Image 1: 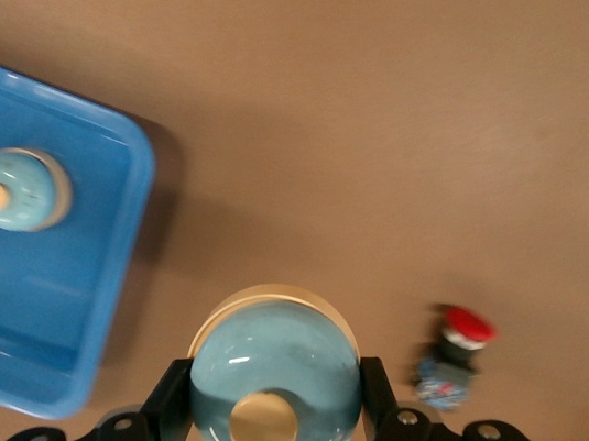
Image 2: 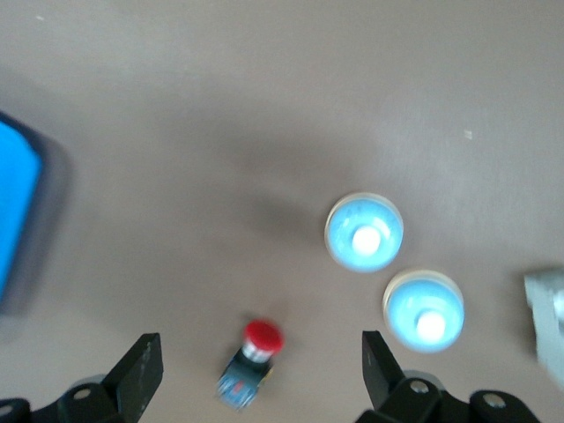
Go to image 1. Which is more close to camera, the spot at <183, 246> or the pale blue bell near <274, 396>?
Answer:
the pale blue bell near <274, 396>
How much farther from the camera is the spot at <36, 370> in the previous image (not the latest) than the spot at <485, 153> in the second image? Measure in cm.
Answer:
9.9 centimeters
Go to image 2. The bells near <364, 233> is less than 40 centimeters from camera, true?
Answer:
yep
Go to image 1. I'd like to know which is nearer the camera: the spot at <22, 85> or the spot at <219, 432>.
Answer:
the spot at <219, 432>
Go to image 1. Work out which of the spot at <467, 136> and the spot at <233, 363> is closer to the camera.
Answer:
the spot at <233, 363>
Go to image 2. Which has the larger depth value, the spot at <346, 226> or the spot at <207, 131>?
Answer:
the spot at <207, 131>
